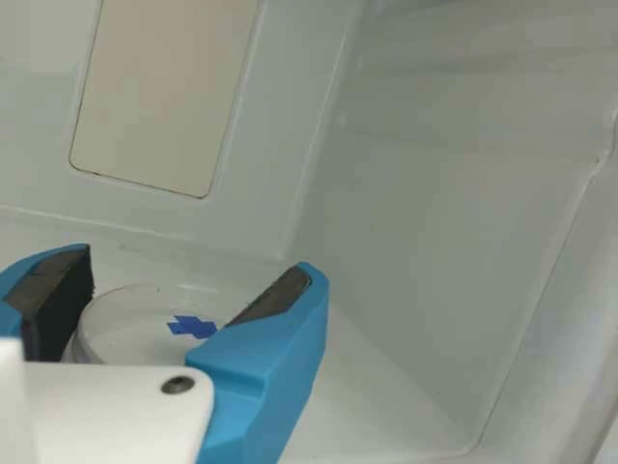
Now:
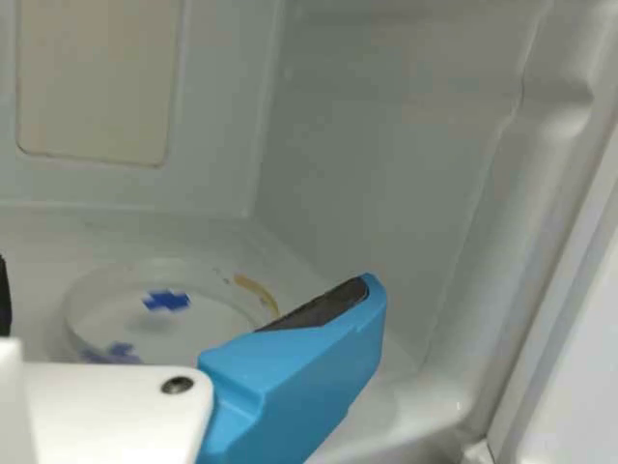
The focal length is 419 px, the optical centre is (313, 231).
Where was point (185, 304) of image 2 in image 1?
moved
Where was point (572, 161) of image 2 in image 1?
out of view
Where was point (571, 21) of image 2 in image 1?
out of view
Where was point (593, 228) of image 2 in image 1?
out of view
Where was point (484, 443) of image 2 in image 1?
out of view
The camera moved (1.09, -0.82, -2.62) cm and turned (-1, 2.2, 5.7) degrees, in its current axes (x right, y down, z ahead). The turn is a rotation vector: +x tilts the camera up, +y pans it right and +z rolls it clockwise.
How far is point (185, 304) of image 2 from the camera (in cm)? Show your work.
In image 1: it moved, so can't triangulate
Depth by eye ~ 24.8 cm
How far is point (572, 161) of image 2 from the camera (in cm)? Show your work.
In image 1: out of view, so can't triangulate
Depth by eye ~ 16.3 cm
